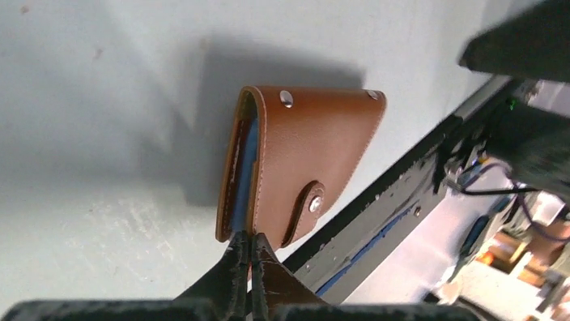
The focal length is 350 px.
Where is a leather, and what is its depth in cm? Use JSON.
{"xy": [316, 134], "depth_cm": 15.4}
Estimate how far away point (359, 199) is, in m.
0.28
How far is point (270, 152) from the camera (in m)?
0.14
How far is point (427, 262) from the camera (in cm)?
56.6
